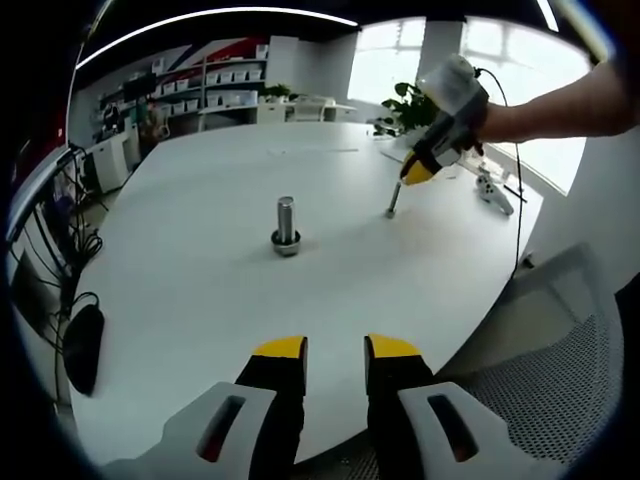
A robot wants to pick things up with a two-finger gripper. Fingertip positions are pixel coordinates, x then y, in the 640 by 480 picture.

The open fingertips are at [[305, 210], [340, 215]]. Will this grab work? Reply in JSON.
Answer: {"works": false, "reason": "misses"}

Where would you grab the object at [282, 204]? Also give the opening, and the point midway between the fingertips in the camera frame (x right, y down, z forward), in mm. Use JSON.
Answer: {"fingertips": [[268, 224], [303, 225]], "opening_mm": 40, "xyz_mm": [-51, -21, 236]}

